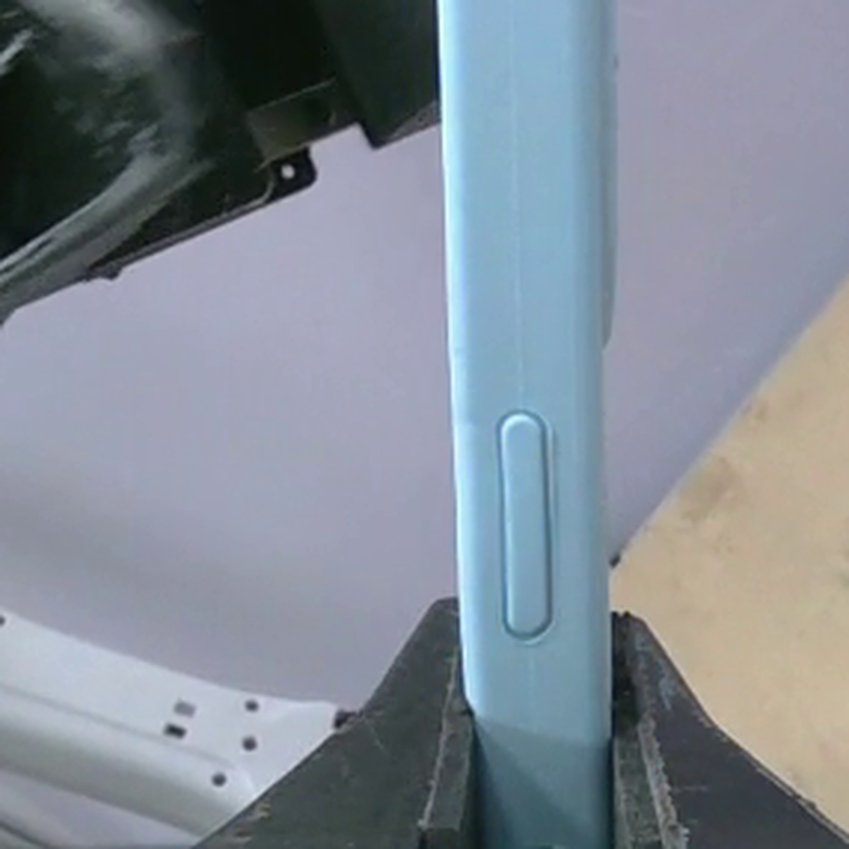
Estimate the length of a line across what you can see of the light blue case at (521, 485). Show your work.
True span ≈ 1.1 cm
Edge pixels: (457, 488), (600, 483)
Span in the image = √((600 − 457)² + (488 − 483)²) = 143 px
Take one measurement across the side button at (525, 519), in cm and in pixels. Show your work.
True span ≈ 1.7 cm
Edge pixels: (525, 414), (525, 636)
Span in the image = 636 − 414 = 222 px
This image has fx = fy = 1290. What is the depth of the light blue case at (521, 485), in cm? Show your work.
Depth = focal length × true span / span in the image = 1290 × 1.1 / 143 = 9.9 cm
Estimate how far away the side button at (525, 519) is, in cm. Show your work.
Depth = focal length × true span / span in the image = 1290 × 1.7 / 222 = 9.9 cm
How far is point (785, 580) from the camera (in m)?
0.640
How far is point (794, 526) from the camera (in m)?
0.662
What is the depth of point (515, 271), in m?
0.096
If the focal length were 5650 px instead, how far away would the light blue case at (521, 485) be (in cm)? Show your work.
Depth = focal length × true span / span in the image = 5650 × 1.1 / 143 = 43.5 cm
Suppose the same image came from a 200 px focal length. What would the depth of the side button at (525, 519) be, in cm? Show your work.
Depth = focal length × true span / span in the image = 200 × 1.7 / 222 = 1.5 cm
